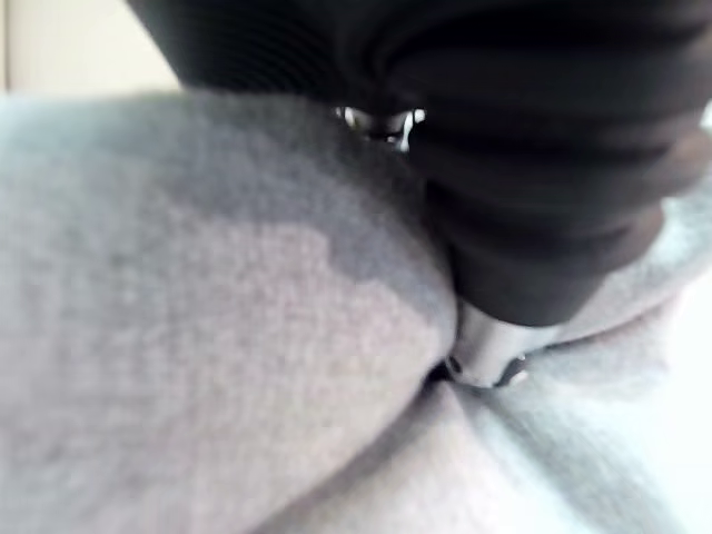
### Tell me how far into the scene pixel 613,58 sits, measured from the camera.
About 1.4 inches

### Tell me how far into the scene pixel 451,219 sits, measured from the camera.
About 2.5 inches

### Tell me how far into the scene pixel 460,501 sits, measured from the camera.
About 3.0 inches

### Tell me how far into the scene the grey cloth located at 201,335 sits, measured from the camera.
About 2.1 inches

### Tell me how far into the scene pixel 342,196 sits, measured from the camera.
About 2.6 inches

